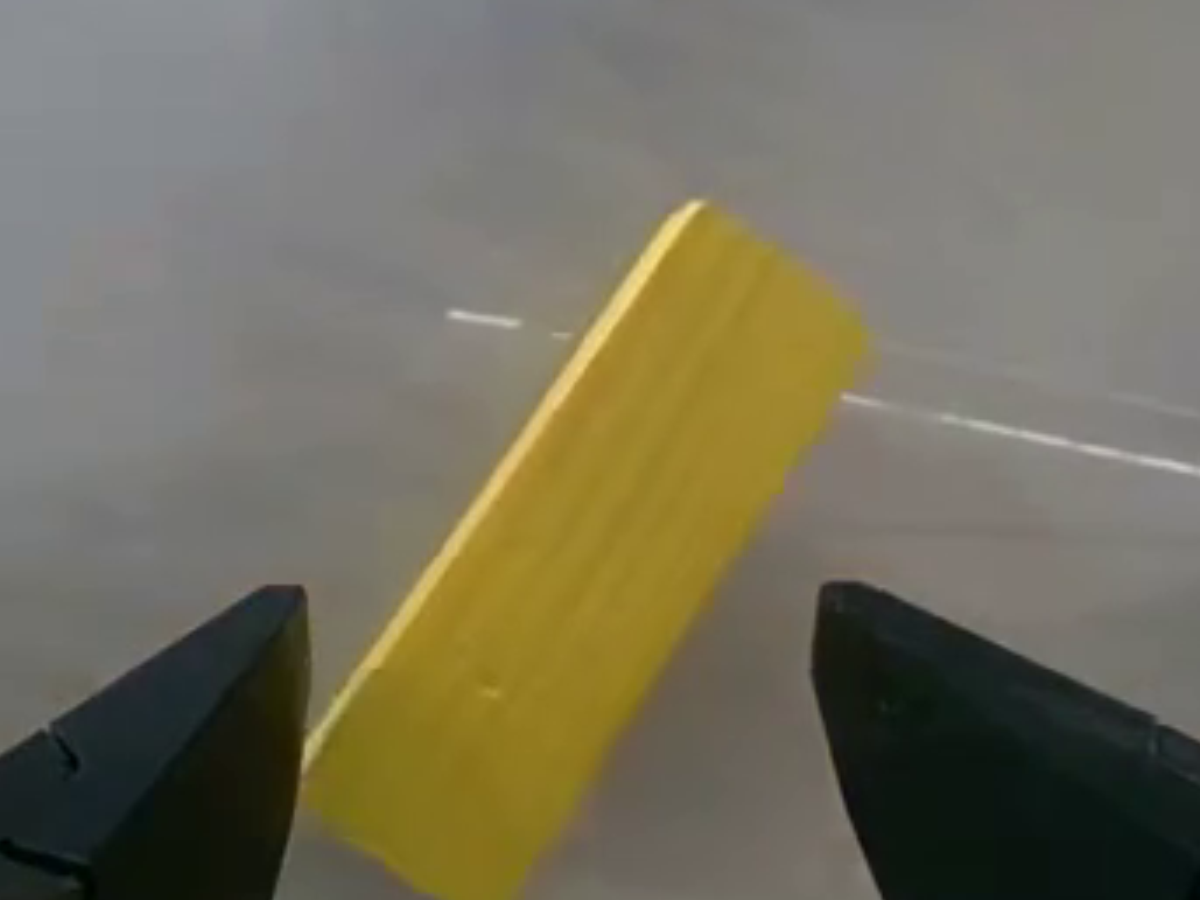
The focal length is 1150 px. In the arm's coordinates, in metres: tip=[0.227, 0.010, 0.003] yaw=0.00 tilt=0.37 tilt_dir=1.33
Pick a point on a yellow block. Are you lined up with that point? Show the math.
Yellow block: pixel (589, 544)
Spot straight below the gripper: (592, 642)
Error right in the picture ≈ -0.002 m
Error up in the picture ≈ 0.010 m
Picture right, in the arm's axes = (cos(yaw), sin(yaw)) = (cos(0.00), sin(0.00)) = (1.000, 0.000)
Picture up, in the arm's axes = (-sin(yaw), cos(yaw)) = (0.000, 1.000)
Move = error right × picture right + error up × picture up = -0.002 × (1.000, 0.000) + 0.010 × (0.000, 1.000) = (-0.002, 0.010) m
Goal = tip + move = (0.227, 0.010) + (-0.002, 0.010) = (0.225, 0.020) m
Distance to move = √((-0.002)² + 0.010²) = 0.010 m
Lined up (within 0.02 m)? 0.010 < 0.02, so yes
